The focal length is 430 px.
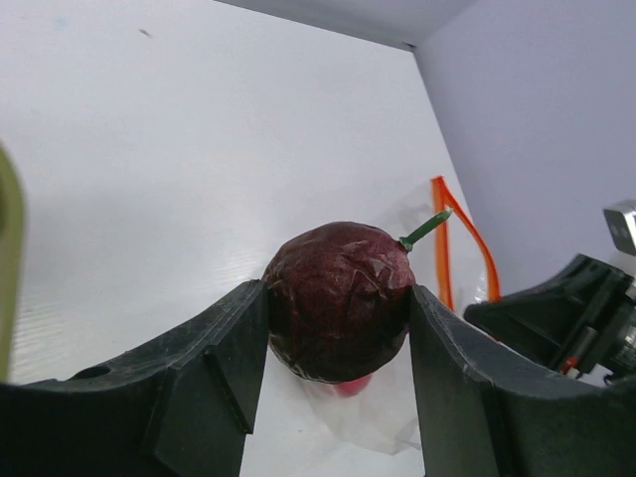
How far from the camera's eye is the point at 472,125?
33.84 inches

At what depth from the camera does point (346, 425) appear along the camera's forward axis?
51.8cm

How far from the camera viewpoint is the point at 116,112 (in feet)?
1.502

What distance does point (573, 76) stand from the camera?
2.359 feet

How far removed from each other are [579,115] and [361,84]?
38.8cm

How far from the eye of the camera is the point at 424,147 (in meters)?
0.815

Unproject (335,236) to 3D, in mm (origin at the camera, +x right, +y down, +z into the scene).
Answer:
(6, -1, 140)

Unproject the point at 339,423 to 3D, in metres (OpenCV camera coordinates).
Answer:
(0.026, 0.222, 0.512)

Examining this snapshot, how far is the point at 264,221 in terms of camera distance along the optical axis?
0.533 metres

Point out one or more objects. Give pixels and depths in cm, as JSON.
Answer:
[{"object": "brown round fruit", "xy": [340, 299], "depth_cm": 13.3}]

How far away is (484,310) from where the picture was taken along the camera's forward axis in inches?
14.18

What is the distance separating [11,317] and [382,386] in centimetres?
45.0

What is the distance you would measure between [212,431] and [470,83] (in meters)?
0.898

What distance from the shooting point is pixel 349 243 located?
0.136m

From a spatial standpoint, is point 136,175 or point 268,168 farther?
point 268,168

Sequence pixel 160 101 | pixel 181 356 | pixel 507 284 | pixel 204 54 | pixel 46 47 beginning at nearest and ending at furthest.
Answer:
1. pixel 181 356
2. pixel 46 47
3. pixel 160 101
4. pixel 204 54
5. pixel 507 284

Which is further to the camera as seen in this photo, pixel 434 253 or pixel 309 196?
pixel 434 253

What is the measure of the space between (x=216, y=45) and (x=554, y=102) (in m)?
0.585
